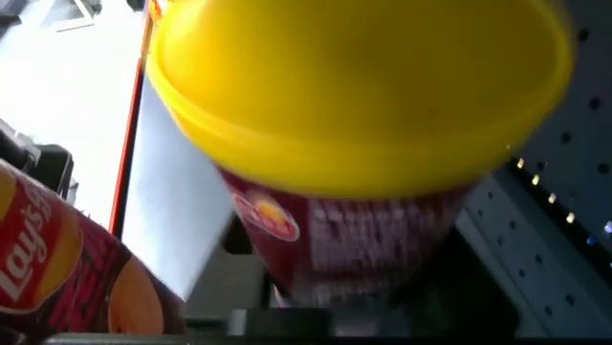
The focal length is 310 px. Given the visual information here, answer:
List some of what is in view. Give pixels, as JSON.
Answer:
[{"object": "held can", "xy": [354, 230]}]

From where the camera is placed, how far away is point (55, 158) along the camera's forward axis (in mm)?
502
